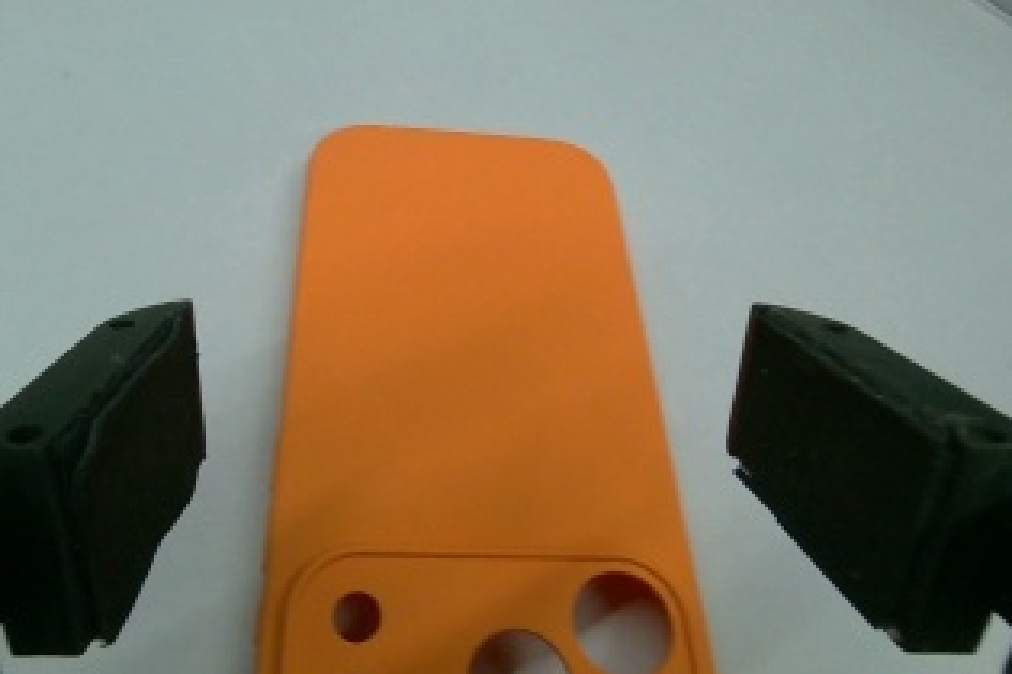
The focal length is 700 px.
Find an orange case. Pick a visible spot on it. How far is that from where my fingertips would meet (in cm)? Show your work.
Where the fingertips would meet: at (483, 390), depth ~ 11.4 cm
Orange case: at (473, 441), depth ~ 13.2 cm
Forward = object depth - fingertip depth = 13.2 - 11.4 = 1.8 cm
Right of the fingertips ~ 0.0 cm
Down from the fingertips ~ 1.1 cm
Total distance = sqrt(forward**2 + right**2 + down**2) = sqrt(1.8**2 + 0.0**2 + 1.1**2) = 2.1 cm
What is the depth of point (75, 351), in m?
0.08
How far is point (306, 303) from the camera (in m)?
0.14
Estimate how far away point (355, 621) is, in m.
0.12
